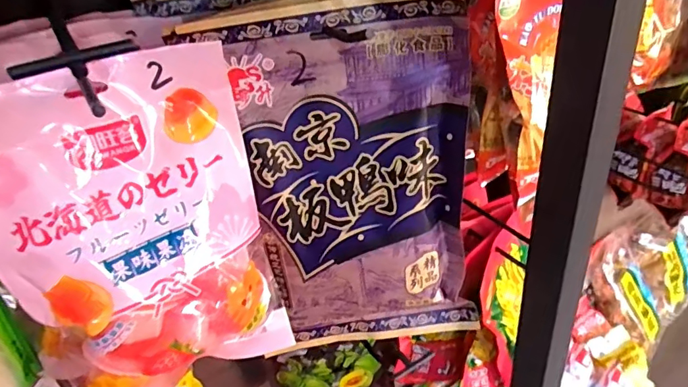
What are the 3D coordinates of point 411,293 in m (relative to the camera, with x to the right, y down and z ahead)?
(0.053, 0.078, 0.375)

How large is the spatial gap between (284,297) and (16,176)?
0.673 ft

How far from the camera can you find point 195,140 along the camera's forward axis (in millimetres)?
308

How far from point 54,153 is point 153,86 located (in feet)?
0.218

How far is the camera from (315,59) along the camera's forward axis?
31.2cm

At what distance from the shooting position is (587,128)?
0.273 metres

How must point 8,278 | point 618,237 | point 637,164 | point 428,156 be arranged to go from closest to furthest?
point 8,278, point 428,156, point 637,164, point 618,237

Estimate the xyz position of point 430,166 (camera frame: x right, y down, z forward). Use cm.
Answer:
(6.2, -1.9, 33.9)

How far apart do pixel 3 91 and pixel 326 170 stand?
0.195 metres

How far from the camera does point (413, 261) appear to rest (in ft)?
1.190

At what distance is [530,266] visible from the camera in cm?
35.7

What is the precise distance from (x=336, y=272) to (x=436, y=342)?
266 millimetres

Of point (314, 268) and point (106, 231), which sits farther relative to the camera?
point (314, 268)

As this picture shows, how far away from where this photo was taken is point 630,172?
30.01 inches

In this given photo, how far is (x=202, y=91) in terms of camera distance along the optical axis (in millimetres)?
301

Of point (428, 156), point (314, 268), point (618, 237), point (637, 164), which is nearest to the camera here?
point (428, 156)

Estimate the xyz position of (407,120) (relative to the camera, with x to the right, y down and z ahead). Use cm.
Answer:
(4.4, -5.1, 32.6)

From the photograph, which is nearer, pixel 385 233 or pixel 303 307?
pixel 385 233

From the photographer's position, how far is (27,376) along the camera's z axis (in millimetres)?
346

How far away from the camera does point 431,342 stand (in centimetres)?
57.8

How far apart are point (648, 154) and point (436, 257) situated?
1.811 feet

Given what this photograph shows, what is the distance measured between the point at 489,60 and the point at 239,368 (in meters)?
0.502

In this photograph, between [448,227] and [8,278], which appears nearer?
[8,278]
